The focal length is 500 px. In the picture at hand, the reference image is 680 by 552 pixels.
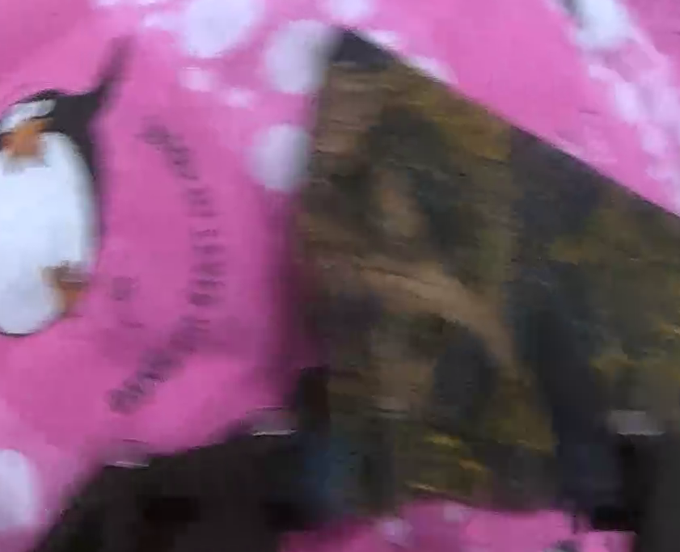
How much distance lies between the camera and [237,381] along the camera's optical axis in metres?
0.102

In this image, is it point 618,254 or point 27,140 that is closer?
point 27,140

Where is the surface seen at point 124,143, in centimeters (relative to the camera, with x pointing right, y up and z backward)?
(-4.7, 2.5, -9.6)

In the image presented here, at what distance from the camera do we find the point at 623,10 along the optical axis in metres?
0.182

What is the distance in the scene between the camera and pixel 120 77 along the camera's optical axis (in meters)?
0.097

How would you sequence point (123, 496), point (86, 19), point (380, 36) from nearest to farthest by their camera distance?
1. point (123, 496)
2. point (86, 19)
3. point (380, 36)

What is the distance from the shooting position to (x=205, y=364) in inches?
3.93

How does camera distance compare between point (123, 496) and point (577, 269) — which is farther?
point (577, 269)

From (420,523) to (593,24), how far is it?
0.673 ft

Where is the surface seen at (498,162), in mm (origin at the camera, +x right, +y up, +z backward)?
(45, 32, -133)

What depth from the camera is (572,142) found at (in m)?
0.157

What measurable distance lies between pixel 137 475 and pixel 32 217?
0.166 feet

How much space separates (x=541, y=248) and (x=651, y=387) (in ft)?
0.229

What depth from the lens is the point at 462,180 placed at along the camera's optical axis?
126 millimetres

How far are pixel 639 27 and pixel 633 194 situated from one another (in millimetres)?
100

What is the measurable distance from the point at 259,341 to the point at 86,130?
0.057m

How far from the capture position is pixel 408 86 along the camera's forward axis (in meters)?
0.124

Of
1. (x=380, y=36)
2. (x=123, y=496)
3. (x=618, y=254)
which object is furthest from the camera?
(x=618, y=254)

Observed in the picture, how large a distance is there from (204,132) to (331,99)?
0.033 metres

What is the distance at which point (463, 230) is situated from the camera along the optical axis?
12.5 cm

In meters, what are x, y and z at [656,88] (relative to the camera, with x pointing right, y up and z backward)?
(0.146, 0.086, -0.185)

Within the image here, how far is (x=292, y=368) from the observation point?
0.107 meters

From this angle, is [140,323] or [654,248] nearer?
[140,323]
